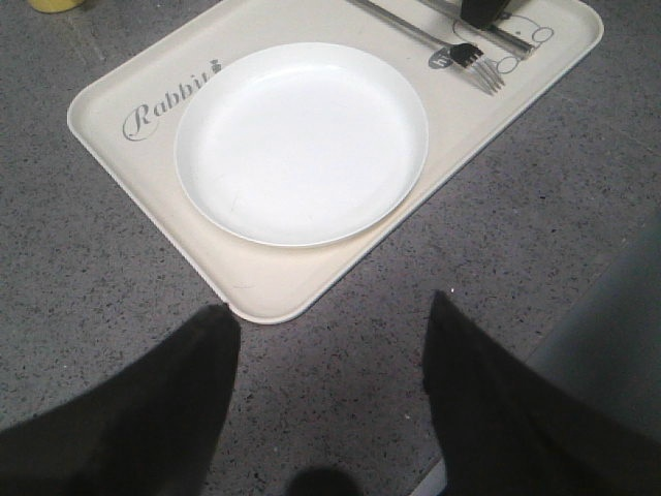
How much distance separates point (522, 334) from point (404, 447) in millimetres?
98

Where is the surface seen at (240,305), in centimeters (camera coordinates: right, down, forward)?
(-5.9, 5.2, 32.6)

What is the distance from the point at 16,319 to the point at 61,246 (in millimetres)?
56

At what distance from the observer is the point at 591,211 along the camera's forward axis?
0.34 meters

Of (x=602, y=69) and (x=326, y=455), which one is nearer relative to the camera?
(x=326, y=455)

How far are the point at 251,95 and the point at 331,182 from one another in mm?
106

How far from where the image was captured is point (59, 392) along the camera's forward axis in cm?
31.1

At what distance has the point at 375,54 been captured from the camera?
1.410 ft

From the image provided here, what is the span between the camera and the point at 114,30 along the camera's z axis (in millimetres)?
469

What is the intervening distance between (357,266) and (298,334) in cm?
5.9

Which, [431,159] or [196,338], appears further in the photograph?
[431,159]

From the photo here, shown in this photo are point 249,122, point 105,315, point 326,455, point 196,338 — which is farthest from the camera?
point 249,122

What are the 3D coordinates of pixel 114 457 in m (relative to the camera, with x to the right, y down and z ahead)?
(-0.029, 0.031, 0.069)

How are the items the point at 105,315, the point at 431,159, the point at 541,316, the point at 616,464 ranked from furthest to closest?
the point at 431,159, the point at 105,315, the point at 541,316, the point at 616,464

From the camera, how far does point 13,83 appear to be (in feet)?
1.46

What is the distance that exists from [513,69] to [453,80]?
0.159 feet

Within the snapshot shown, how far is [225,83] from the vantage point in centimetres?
40.3

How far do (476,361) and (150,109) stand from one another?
15.23 inches

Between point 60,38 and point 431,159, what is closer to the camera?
point 431,159

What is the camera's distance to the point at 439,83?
0.41 m

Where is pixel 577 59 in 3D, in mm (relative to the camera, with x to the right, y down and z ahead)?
(194, -130, 401)

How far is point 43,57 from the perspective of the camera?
458mm

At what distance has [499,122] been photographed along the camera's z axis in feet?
1.26
